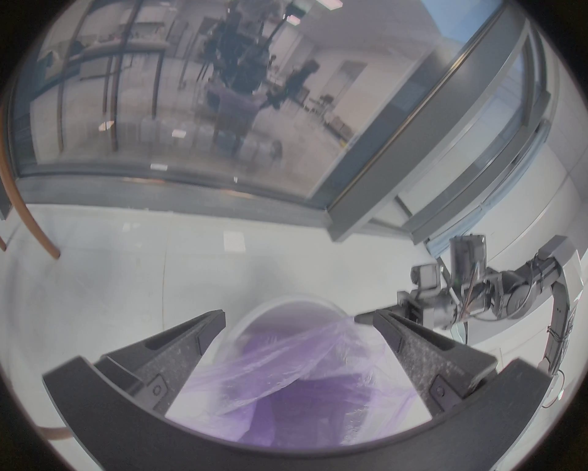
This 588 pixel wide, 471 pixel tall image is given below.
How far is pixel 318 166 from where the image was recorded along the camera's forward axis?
1.857 ft

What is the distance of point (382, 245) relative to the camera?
1.031m

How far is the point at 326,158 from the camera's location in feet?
1.785

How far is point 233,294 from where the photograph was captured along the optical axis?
0.391 metres

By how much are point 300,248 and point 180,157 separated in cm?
51.9

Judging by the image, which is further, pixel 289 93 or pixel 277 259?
pixel 277 259

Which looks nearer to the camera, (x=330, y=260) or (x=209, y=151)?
(x=209, y=151)

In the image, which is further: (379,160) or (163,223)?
(379,160)

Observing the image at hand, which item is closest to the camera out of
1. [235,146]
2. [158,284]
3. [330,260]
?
[158,284]

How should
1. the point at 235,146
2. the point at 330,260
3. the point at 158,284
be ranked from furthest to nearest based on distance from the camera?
the point at 330,260 → the point at 235,146 → the point at 158,284

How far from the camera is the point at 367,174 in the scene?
58.0 centimetres

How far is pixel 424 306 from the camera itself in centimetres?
16.4

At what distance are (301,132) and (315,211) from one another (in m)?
0.360

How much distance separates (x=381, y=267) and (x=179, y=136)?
1.062 m

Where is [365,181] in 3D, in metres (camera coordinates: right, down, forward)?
(0.291, -0.214, 0.587)

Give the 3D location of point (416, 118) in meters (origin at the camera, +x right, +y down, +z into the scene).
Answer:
(0.443, -0.421, 0.400)

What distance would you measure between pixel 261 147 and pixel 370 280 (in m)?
0.725

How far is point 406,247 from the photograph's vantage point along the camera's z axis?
51.03 inches

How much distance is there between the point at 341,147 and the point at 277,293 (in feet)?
1.792

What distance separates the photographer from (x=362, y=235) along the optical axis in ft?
3.096

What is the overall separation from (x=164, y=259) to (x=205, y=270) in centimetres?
11.5

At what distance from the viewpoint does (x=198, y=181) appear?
466 mm

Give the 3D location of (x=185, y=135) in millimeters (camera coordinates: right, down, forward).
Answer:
(-296, -275, 339)
